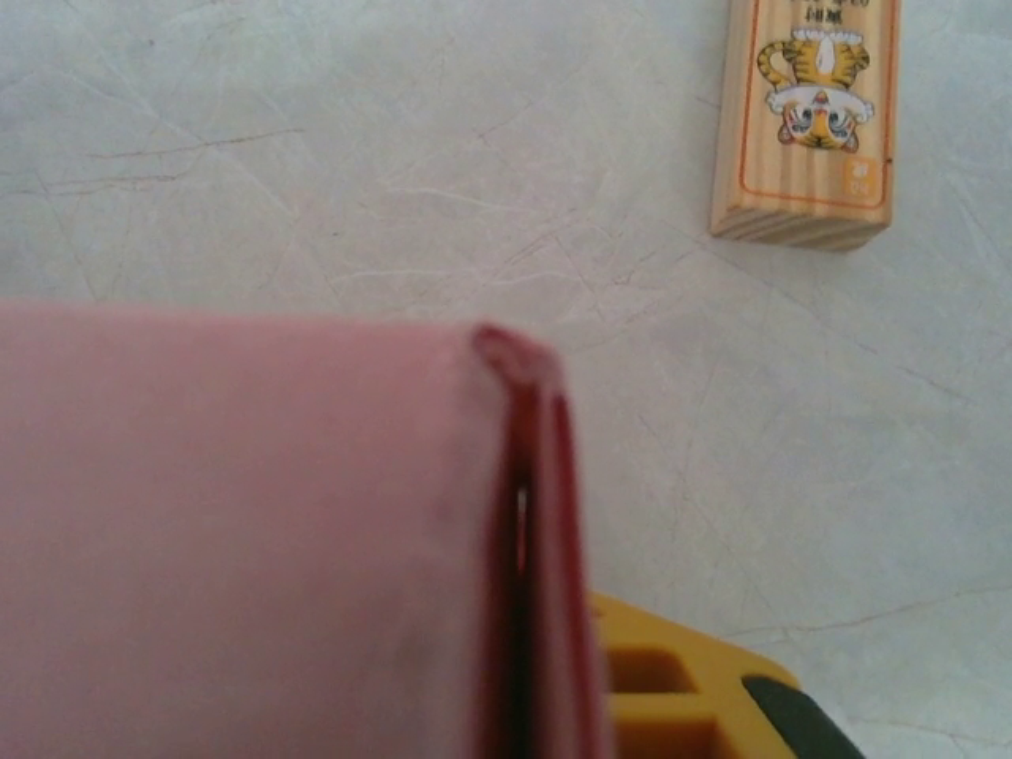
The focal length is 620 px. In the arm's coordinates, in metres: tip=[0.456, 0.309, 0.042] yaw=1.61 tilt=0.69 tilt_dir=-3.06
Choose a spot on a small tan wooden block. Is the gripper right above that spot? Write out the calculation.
Small tan wooden block: pixel (807, 146)
Going straight down, the gripper lands at: (512, 598)
Gap right in the picture ≈ 0.056 m
Gap up in the picture ≈ 0.081 m
Picture right, in the arm's axes = (cos(yaw), sin(yaw)) = (cos(1.61), sin(1.61)) = (-0.039, 0.999)
Picture up, in the arm's axes = (-sin(yaw), cos(yaw)) = (-0.999, -0.039)
Move = gap right · picture right + gap up · picture up = 0.056 · (-0.039, 0.999) + 0.081 · (-0.999, -0.039) = (-0.083, 0.053) m
New position = tip + move = (0.456, 0.309) + (-0.083, 0.053) = (0.373, 0.362) m
Distance to move = √((-0.083)² + 0.053²) = 0.098 m
Lined up (within 0.02 m)? 0.098 ≥ 0.02, so no
